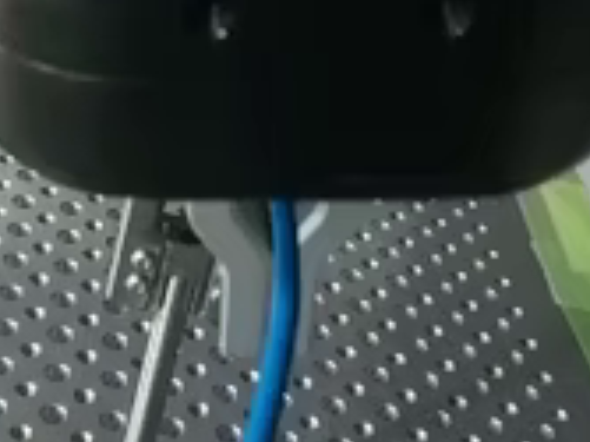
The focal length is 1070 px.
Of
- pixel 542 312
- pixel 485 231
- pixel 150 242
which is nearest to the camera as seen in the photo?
pixel 150 242

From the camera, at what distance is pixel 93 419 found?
351mm

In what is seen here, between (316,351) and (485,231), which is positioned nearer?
(316,351)

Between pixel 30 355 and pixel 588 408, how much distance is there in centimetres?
21.4

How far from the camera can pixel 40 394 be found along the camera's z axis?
0.354 metres

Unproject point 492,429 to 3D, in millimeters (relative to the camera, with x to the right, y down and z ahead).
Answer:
(73, 78, 404)

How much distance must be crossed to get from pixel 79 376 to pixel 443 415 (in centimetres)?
13.5

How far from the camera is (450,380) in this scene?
0.416 metres

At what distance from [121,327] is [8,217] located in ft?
0.248

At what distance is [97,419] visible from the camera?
0.351 metres

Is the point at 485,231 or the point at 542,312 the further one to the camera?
the point at 485,231

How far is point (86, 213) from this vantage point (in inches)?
17.51

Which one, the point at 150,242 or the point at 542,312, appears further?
the point at 542,312

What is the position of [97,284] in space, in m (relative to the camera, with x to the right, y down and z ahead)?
(-0.076, 0.024, 0.408)

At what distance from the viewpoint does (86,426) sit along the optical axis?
34.7cm

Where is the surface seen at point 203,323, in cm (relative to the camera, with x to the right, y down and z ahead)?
(-3.5, 3.9, 40.5)

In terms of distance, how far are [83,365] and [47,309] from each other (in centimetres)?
3.2

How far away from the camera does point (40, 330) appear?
378 mm

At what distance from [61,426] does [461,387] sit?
0.513ft

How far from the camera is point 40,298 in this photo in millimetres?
393

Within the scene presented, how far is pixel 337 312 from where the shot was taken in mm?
433

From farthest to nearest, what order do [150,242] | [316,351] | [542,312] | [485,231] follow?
1. [485,231]
2. [542,312]
3. [316,351]
4. [150,242]

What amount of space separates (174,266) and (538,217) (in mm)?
332
